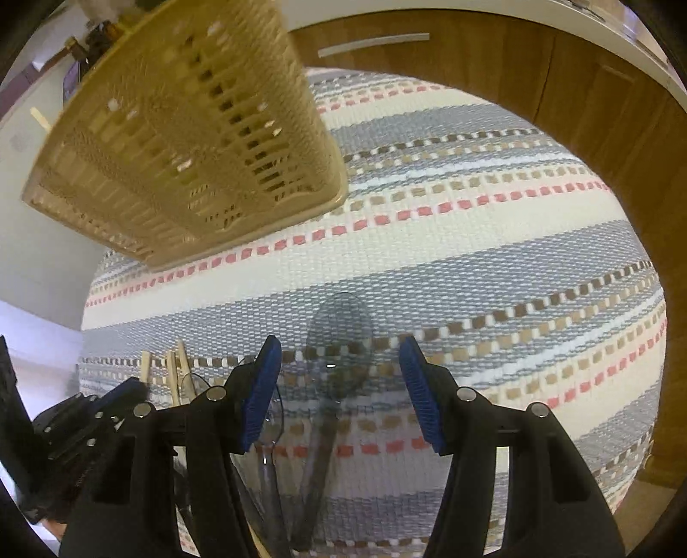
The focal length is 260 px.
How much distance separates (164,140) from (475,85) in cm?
41.7

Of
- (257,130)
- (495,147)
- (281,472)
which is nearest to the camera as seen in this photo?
(257,130)

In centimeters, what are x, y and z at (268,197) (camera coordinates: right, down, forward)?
(-4.1, -4.6, 13.9)

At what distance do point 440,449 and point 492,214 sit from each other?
0.129 m

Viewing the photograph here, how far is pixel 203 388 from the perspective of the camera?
14.5cm

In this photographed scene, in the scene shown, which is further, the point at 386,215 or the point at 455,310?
the point at 386,215

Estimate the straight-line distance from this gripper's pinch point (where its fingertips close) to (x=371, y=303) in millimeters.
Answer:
29

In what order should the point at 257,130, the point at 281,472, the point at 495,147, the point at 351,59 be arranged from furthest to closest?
the point at 351,59
the point at 495,147
the point at 281,472
the point at 257,130

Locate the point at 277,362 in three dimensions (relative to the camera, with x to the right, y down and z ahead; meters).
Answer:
(-0.027, 0.035, 0.105)

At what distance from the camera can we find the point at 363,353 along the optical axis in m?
0.130

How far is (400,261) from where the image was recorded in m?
0.140

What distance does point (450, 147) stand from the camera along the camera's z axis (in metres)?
0.154

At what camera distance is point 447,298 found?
0.128 m

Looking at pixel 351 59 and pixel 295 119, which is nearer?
pixel 295 119

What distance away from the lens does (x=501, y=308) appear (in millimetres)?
119

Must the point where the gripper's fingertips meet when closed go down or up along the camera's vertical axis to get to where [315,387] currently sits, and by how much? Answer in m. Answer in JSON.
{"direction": "down", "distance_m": 0.021}

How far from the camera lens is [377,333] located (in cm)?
13.2

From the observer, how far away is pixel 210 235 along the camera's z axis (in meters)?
0.156

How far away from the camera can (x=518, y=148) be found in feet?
0.466

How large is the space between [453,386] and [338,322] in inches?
2.82

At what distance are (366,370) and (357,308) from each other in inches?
1.29

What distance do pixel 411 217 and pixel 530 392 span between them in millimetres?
119

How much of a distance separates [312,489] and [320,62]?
1.346ft

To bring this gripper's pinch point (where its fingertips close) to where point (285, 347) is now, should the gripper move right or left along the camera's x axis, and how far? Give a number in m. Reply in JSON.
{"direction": "left", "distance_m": 0.033}

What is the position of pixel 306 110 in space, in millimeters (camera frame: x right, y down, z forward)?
(-15, -73, 97)

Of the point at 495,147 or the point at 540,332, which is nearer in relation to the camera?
the point at 540,332

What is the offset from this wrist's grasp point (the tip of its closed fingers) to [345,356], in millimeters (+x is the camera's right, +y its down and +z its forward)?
(1, 3, 3)
